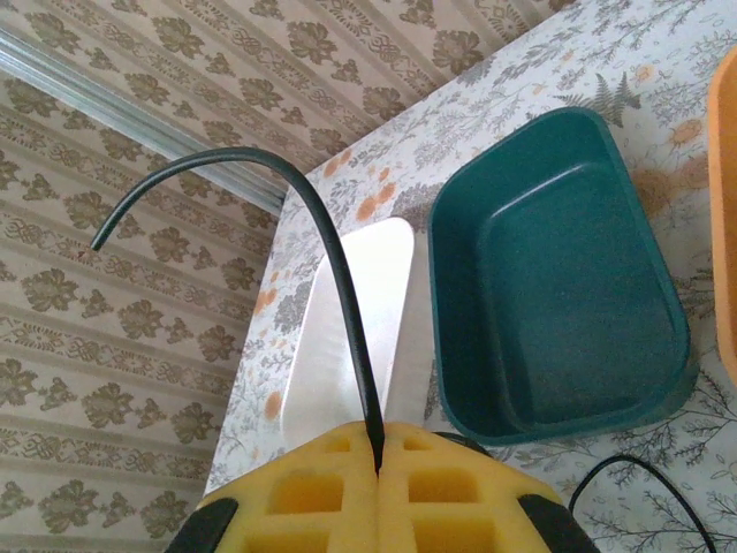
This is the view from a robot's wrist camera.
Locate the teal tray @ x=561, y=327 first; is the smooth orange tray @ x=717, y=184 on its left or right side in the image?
right

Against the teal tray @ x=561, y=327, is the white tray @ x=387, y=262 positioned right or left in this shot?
left

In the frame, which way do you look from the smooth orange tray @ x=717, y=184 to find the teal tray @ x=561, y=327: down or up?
down

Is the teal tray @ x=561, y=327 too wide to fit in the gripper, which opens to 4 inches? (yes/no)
Yes.

